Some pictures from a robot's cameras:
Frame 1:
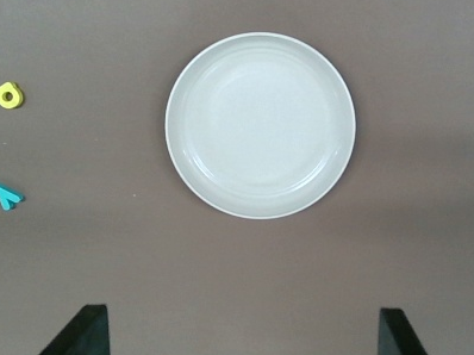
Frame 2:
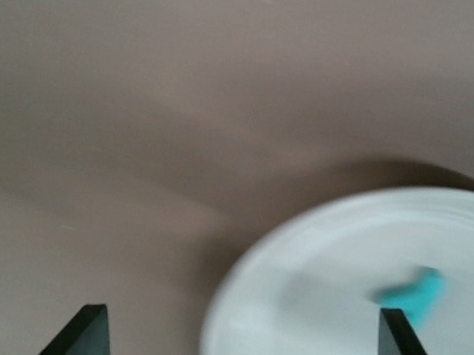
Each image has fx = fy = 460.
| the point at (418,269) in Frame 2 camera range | 0.215 meters |
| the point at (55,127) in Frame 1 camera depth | 0.519 meters |
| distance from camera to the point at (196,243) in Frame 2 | 0.235 meters |
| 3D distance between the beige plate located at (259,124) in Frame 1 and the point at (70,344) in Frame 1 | 0.386 meters |
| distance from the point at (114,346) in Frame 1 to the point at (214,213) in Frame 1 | 0.217 meters |
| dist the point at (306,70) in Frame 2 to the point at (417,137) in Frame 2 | 0.057 meters |
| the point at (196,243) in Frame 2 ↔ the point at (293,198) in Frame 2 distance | 0.055 meters |
